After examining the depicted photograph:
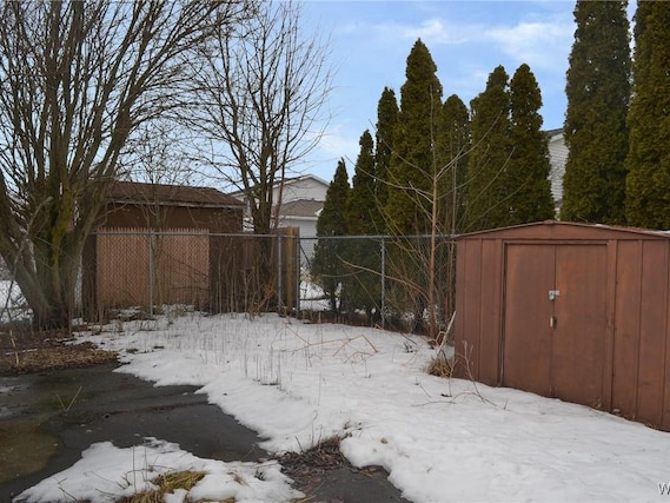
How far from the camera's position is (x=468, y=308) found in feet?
21.3

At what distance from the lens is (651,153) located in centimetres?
736

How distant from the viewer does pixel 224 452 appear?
176 inches

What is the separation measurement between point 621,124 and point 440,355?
16.6 ft

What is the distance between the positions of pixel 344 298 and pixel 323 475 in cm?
728

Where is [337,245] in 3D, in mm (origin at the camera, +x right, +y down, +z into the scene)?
(51, -120, 11277)

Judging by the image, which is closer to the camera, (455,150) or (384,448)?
(384,448)

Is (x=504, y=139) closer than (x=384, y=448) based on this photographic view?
No

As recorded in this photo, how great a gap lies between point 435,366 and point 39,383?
4.86 metres

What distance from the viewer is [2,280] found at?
34.1ft

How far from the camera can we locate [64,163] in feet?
32.1

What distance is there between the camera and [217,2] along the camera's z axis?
34.3ft

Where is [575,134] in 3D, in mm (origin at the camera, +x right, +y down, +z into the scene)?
(4007, -1944, 9059)

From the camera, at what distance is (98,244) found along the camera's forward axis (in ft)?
42.9

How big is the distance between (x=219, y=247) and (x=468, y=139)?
20.7 ft

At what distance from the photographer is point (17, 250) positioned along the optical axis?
9.57 meters

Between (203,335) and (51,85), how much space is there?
4862mm

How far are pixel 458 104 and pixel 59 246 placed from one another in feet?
29.8

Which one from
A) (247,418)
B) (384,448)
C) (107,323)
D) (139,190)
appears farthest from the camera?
(139,190)

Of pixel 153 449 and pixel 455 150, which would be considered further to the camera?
pixel 455 150

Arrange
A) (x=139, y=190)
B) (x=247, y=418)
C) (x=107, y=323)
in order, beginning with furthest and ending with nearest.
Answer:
(x=139, y=190) → (x=107, y=323) → (x=247, y=418)

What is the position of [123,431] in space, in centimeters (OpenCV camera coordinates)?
(-189, 161, 497)

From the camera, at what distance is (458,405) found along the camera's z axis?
17.7 feet
